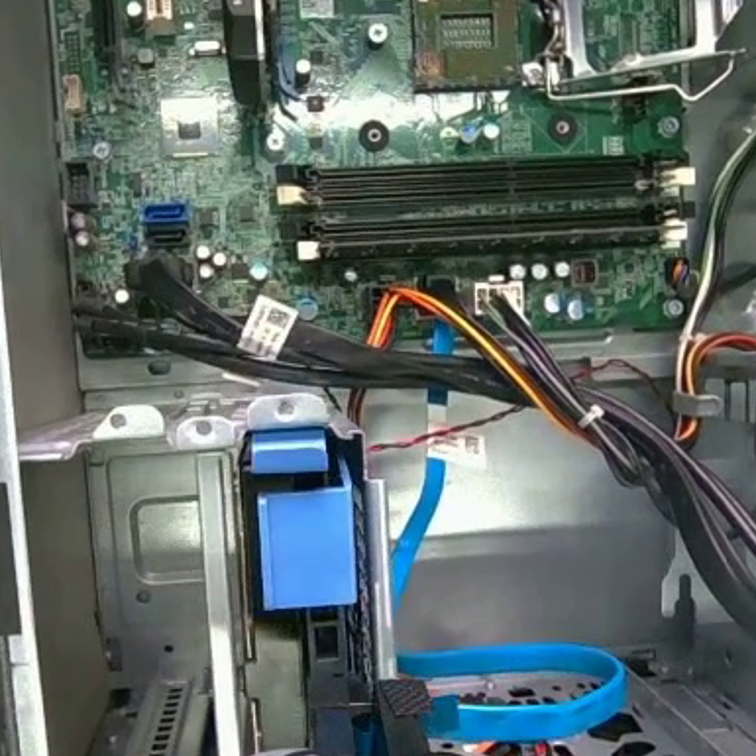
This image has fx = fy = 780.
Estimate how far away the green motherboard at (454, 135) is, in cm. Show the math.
True size ≈ 24.5 cm
Edges: (61, 135), (682, 135)
Size in pixels = 682 − 61 = 621 px
Depth = focal length × true size ÷ size in pixels = 780 × 24.5 ÷ 621 = 30.8 cm
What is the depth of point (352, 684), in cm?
18.3
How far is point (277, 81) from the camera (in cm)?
29.3
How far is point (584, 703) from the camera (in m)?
0.166
